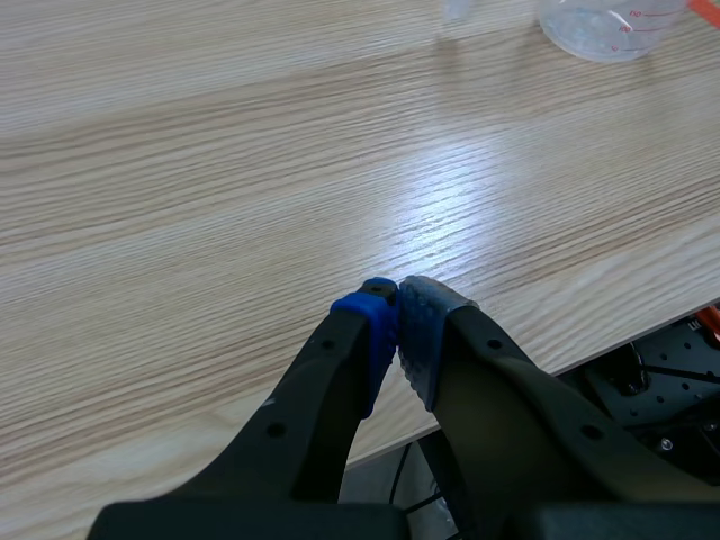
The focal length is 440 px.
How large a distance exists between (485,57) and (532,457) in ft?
0.834

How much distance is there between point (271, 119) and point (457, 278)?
127 millimetres

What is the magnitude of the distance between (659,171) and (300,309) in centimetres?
19.5

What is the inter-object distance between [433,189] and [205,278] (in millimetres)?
111

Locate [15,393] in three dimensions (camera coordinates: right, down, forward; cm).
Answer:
(-12.3, 4.0, 15.4)

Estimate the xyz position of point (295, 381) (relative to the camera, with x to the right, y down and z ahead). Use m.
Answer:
(-0.012, 0.018, 0.079)

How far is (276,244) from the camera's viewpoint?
191 mm

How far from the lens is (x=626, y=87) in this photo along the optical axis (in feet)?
0.840

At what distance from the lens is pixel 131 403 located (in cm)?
15.5

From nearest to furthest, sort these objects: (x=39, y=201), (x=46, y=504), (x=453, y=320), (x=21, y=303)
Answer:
(x=453, y=320) < (x=46, y=504) < (x=21, y=303) < (x=39, y=201)

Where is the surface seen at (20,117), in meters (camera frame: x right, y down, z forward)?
(-0.172, -0.081, 0.219)

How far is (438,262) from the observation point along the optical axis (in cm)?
19.0

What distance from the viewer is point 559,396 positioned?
0.073 m

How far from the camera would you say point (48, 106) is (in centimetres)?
22.4

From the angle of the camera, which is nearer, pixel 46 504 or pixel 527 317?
pixel 46 504

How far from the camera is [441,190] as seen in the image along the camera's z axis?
0.690ft

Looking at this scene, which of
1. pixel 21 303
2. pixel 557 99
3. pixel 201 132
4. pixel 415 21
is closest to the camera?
pixel 21 303

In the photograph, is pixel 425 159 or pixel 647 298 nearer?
pixel 647 298

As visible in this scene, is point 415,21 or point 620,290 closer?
point 620,290

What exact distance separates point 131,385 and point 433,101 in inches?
7.88

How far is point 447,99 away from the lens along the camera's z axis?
24.2 centimetres

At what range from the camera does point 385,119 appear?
23.2 centimetres

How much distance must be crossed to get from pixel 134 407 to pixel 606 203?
0.222 metres
